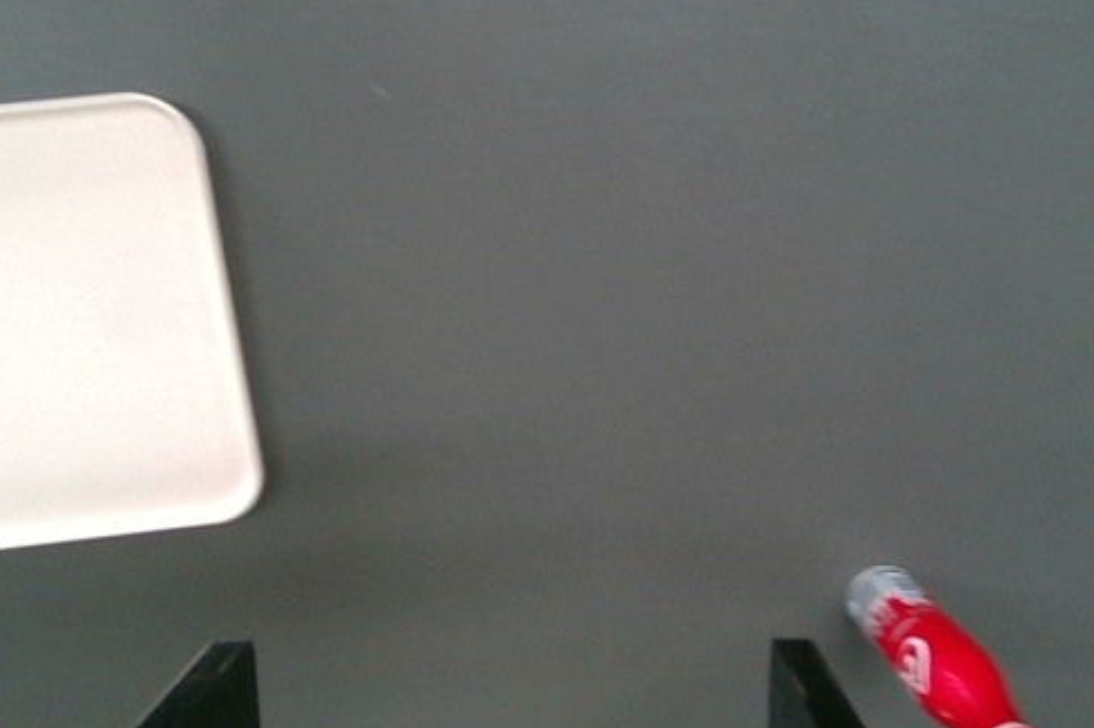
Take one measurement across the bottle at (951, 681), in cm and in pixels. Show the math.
Real size ~ 5.0 cm
Opposite edges: (925, 708), (984, 649)
Apparent size = sqrt((984 - 925)**2 + (708 - 649)**2) = 83 px
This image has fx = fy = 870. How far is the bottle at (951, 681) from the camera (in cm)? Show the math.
Depth = focal length * real size / apparent size = 870 * 5.0 / 83 = 52.4 cm
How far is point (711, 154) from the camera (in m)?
0.549
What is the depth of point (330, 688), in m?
0.600
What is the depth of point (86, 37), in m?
0.499
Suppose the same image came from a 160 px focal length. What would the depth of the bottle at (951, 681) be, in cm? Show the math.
Depth = focal length * real size / apparent size = 160 * 5.0 / 83 = 9.6 cm
